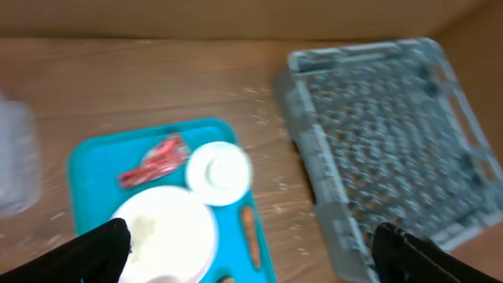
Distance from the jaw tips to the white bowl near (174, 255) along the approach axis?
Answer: about 247 millimeters
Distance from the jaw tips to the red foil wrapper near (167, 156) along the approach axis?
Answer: about 339 millimeters
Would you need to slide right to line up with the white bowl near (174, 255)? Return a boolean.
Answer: false
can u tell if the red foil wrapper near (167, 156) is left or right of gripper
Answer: left
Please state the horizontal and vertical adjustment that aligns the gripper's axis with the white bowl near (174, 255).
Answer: left 140 millimeters, down 308 millimeters
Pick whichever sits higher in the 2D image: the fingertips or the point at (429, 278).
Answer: the fingertips
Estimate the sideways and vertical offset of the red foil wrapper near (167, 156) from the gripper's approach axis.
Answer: left 158 millimeters, down 159 millimeters
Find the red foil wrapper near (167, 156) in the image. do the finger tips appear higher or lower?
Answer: lower
